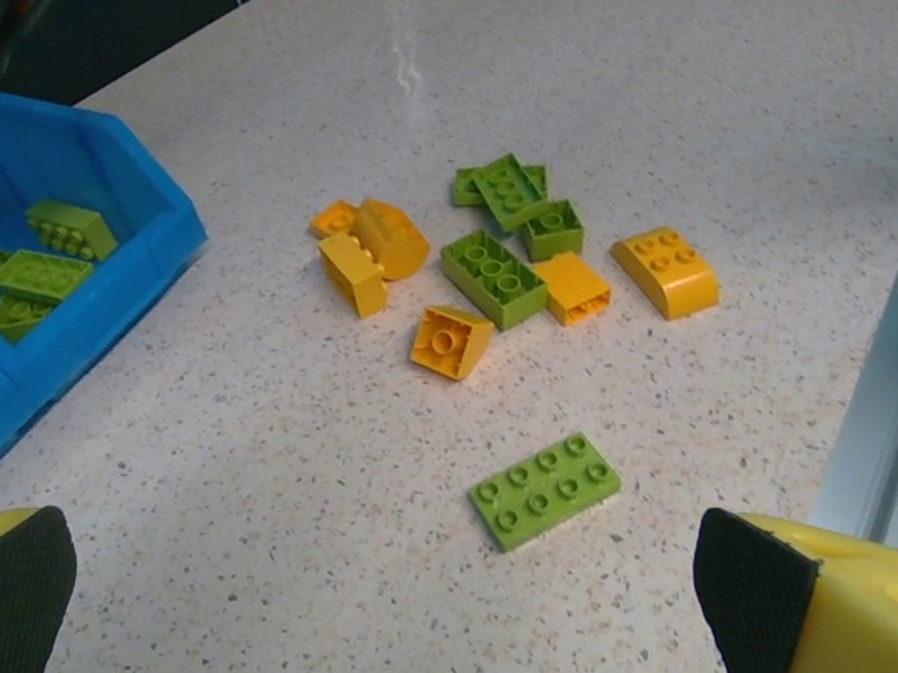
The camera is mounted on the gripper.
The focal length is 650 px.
Laterally, the flat green lego seen at column 544, row 490 lies away from the gripper tips by 75 millimetres to the right.
Measured along the approach axis, the fingertips are short of the flat green lego seen at column 544, row 490 by 162 millimetres.
